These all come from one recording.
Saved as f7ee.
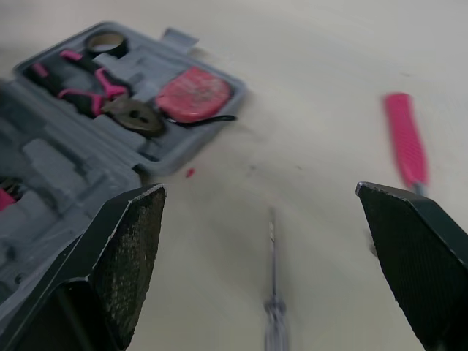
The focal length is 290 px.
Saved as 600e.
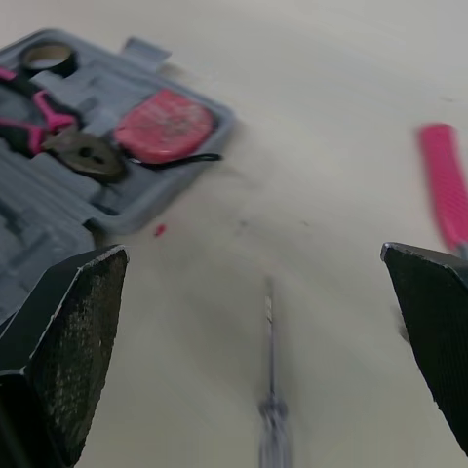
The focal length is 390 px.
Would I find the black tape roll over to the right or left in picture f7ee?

left

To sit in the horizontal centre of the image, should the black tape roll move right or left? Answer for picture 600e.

right

